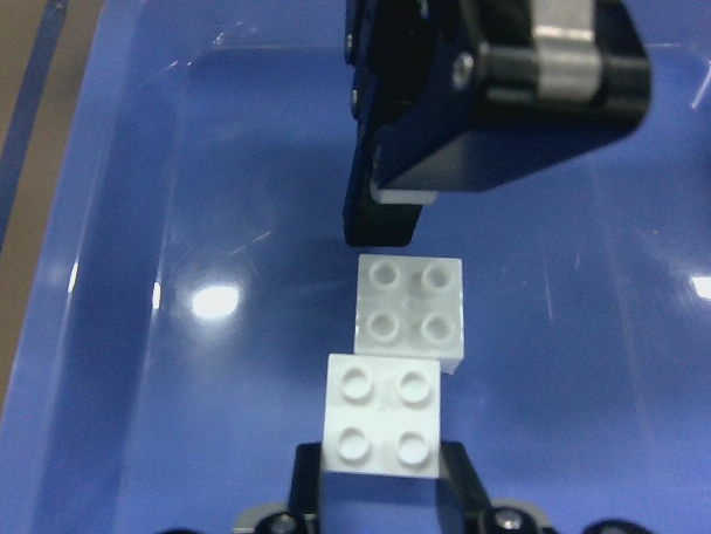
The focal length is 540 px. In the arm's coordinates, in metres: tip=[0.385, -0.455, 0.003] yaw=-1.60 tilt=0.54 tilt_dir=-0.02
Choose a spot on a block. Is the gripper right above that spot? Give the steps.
Block: pixel (381, 418)
Where the gripper would land: (379, 477)
Error right in the image ≈ 0.001 m
Error up in the image ≈ 0.014 m
Image right, in the arm's axes = (cos(yaw), sin(yaw)) = (cos(-1.60), sin(-1.60)) = (-0.029, -1.000)
Image up, in the arm's axes = (-sin(yaw), cos(yaw)) = (1.000, -0.029)
Move = error right × image right + error up × image up = 0.001 × (-0.029, -1.000) + 0.014 × (1.000, -0.029) = (0.014, -0.001) m
New position = tip + move = (0.385, -0.455) + (0.014, -0.001) = (0.399, -0.456) m
Length of the move = √(0.014² + (-0.001)²) = 0.014 m
Lined up (within 0.02 m)? 0.014 < 0.02, so yes
